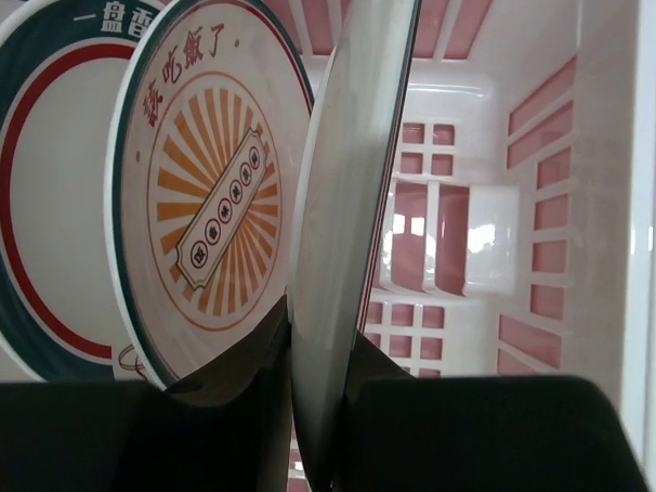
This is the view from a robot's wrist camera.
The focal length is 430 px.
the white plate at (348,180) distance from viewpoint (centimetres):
8.6
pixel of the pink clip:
no pink clip in this image
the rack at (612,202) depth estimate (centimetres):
14.9
